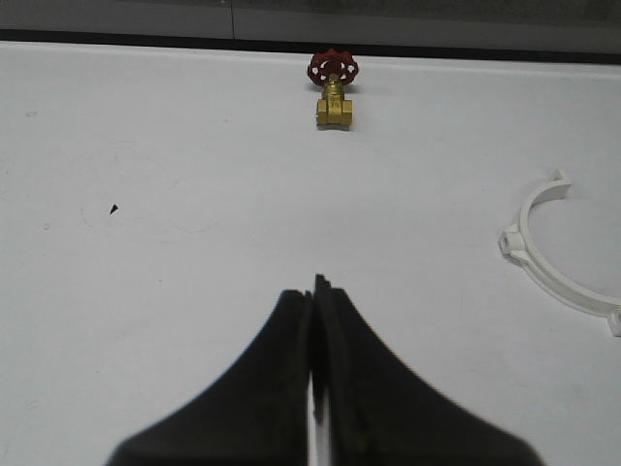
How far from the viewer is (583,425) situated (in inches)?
12.30

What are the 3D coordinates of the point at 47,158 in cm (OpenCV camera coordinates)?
(-23.4, -4.7, 42.6)

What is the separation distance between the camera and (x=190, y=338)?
1.094 feet

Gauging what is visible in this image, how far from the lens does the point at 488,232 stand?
0.406 meters

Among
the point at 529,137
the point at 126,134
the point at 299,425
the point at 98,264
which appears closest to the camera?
the point at 299,425

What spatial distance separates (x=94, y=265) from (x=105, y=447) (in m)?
0.132

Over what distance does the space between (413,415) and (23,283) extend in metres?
0.363

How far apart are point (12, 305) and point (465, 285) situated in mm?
334

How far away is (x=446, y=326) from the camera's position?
0.350 metres

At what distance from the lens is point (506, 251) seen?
1.275ft

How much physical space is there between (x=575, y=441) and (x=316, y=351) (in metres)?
0.285

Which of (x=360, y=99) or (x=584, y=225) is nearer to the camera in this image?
(x=584, y=225)

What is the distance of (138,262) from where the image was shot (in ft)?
1.205

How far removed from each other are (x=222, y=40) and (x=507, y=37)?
32.5cm

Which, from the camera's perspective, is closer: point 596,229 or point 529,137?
point 596,229

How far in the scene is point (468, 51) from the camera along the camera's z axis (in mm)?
560

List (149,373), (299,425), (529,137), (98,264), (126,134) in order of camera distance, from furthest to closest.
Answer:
1. (529,137)
2. (126,134)
3. (98,264)
4. (149,373)
5. (299,425)

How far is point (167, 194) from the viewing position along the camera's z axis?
41.0 centimetres

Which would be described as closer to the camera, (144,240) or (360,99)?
(144,240)

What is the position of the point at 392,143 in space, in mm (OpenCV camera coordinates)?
(80, -67, 467)

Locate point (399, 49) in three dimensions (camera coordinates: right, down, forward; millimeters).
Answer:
(102, -188, 557)

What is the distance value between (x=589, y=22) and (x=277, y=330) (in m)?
0.582

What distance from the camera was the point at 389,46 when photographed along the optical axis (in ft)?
1.817
